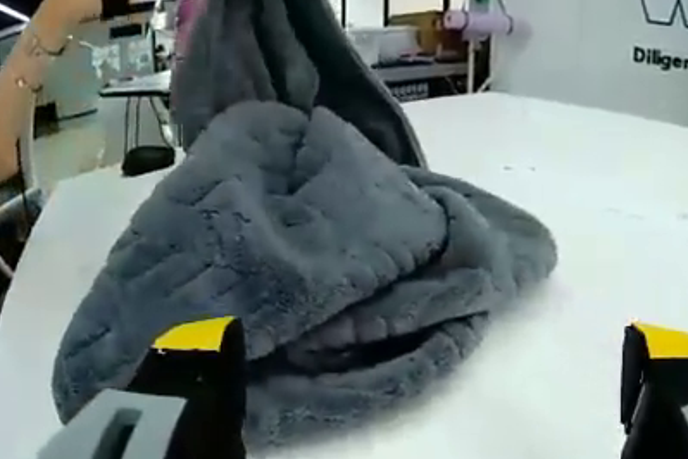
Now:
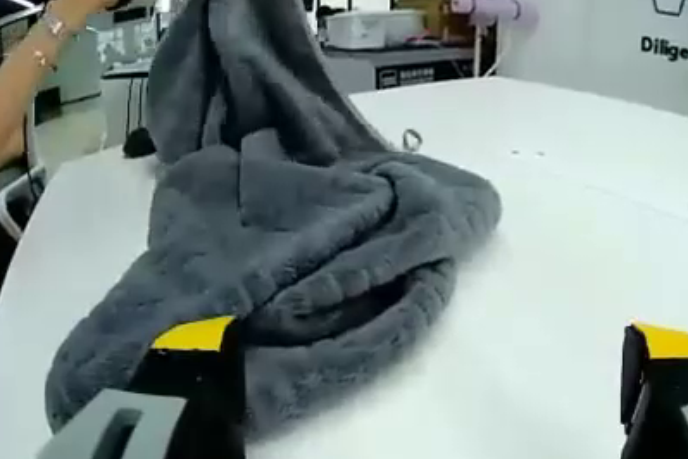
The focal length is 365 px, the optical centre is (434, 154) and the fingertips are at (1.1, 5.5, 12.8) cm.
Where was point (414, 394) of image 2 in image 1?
[438, 424]
